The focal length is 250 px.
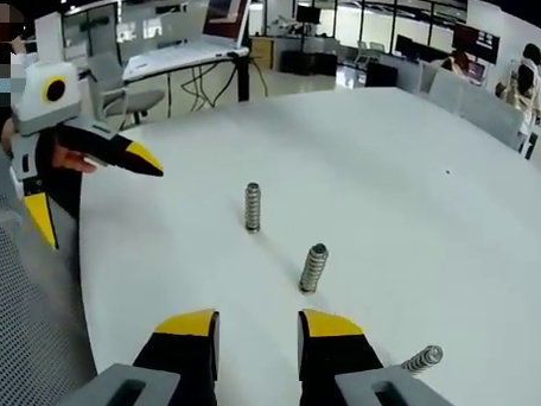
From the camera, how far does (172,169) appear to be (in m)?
0.364

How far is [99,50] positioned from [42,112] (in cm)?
530.1

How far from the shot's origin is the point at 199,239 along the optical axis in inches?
10.19

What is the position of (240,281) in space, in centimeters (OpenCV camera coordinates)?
(-2.7, 7.2, 22.1)

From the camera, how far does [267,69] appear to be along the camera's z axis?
4.523m

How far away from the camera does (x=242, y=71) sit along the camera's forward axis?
0.663 m

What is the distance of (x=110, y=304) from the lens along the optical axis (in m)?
0.185

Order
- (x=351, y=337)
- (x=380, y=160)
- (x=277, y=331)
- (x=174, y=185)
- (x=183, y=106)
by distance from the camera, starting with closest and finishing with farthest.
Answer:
(x=351, y=337) < (x=277, y=331) < (x=174, y=185) < (x=380, y=160) < (x=183, y=106)

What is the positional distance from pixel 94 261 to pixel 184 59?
40.7 centimetres

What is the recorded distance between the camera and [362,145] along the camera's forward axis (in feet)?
1.502

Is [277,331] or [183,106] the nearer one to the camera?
[277,331]

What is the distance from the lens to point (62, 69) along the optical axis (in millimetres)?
155

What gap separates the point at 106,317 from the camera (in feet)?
0.569

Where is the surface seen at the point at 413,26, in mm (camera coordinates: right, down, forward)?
(3042, -3580, 3603)

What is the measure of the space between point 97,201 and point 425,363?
404 mm

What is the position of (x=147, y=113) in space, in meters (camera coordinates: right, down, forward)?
(-1.151, -0.857, 2.079)

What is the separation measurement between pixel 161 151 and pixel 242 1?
0.354 m

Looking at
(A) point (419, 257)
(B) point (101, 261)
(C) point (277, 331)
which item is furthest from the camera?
(A) point (419, 257)

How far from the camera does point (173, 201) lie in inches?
12.02

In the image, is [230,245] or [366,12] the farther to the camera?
[366,12]

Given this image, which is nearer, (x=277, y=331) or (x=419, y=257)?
(x=277, y=331)

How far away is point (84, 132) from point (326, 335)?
280 mm

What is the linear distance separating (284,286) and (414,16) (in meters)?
5.912
